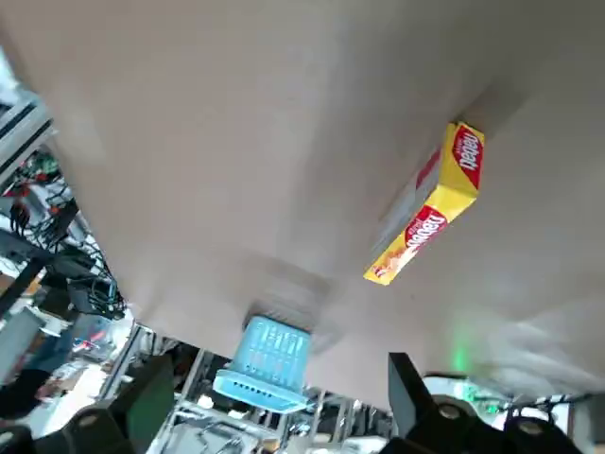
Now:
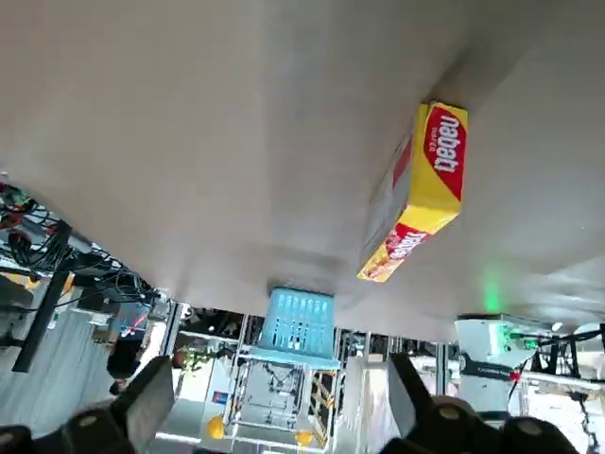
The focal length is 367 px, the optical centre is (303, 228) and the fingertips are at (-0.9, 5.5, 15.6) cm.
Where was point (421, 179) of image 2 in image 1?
[449, 169]
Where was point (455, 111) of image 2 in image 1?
[475, 132]
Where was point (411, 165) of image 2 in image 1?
[441, 160]
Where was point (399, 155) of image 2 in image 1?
[424, 164]
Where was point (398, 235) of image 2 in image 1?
[420, 219]
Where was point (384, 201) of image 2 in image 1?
[403, 204]
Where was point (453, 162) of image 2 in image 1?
[473, 163]
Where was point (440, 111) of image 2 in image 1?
[465, 129]
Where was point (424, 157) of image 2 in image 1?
[452, 156]
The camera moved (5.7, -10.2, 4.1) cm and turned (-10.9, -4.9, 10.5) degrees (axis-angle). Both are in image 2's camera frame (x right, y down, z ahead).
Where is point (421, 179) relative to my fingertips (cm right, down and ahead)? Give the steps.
In image 1: (449, 169)
Lens distortion: small
With the camera's turn undone = (449, 169) rotated by (10.9, 4.9, -10.5) degrees = (475, 59)
Parallax in y = 59 - 179 = -120 px
Pixels from centre = 59 - 228 = -169 px
Depth = (focal length * move down - pixels from centre * move ahead) / parallax = (367 * (-10.2) - (-169) * 4.1) / (-120) = (-3743.4 - (-692.9)) / (-120) = -3050.5 / (-120) = 25.4 cm
Right of the camera = (x - centre x) * depth / focal length = (421 - 303) * 25.4 / 367 = 8.2 cm
Down from the camera = (y - centre y) * depth / focal length = (179 - 228) * 25.4 / 367 = -3.4 cm
From the fingertips = (right, down, depth) - fingertips = (8.2, -3.4, 25.4) - (-0.9, 5.5, 15.6) = (9.1, -8.9, 9.8) cm
Between the fingers? no
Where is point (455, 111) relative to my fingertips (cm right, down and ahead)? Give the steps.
In image 1: (475, 132)
Lens distortion: small
With the camera's turn undone = (475, 132) rotated by (10.9, 4.9, -10.5) degrees = (501, 8)
Parallax in y = 8 - 111 = -103 px
Pixels from centre = 8 - 228 = -220 px
Depth = (focal length * move down - pixels from centre * move ahead) / parallax = (367 * (-10.2) - (-220) * 4.1) / (-103) = (-3743.4 - (-902)) / (-103) = -2841.4 / (-103) = 27.6 cm
Right of the camera = (x - centre x) * depth / focal length = (455 - 303) * 27.6 / 367 = 11.4 cm
Down from the camera = (y - centre y) * depth / focal length = (111 - 228) * 27.6 / 367 = -8.8 cm
From the fingertips = (right, down, depth) - fingertips = (11.4, -8.8, 27.6) - (-0.9, 5.5, 15.6) = (12.3, -14.3, 12.0) cm
Between the fingers? no
